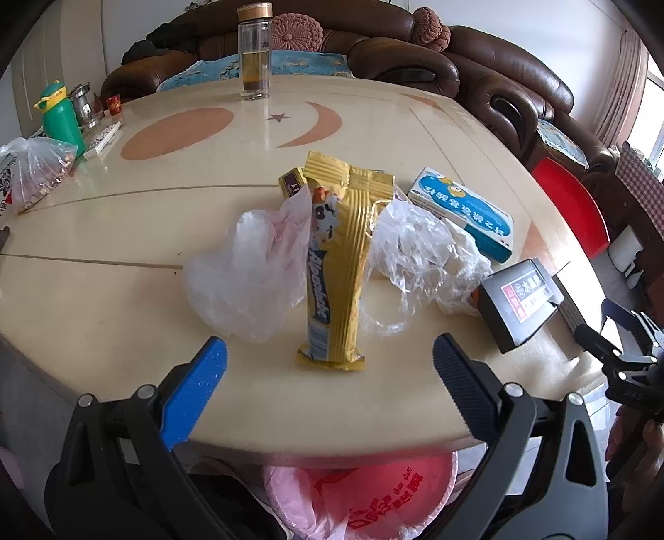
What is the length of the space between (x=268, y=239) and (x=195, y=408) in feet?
0.283

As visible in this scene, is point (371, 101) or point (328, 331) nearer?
point (328, 331)

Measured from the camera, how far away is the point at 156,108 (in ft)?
1.338

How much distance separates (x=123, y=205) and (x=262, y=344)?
0.748 feet

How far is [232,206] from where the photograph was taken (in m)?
0.211

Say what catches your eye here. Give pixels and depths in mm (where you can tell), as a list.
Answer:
- glass bottle (255, 52)
- green flask (60, 114)
- yellow snack wrapper (336, 265): 101 mm
- pink bag (365, 494)

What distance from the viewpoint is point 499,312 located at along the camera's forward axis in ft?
0.413

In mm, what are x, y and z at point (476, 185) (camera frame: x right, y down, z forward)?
(185, -105, 277)

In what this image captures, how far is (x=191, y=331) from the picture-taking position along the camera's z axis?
0.467ft

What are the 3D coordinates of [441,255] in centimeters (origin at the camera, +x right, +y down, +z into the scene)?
(7.5, -0.8, 16.4)

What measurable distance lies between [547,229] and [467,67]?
1.253m

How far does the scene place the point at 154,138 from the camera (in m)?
0.302

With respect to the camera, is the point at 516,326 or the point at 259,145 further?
the point at 259,145

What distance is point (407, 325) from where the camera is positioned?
0.524ft

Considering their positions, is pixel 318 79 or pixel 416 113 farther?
pixel 318 79

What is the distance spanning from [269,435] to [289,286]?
8.3 cm

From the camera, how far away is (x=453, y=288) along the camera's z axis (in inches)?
6.26

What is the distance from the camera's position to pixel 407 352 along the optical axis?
0.148 metres
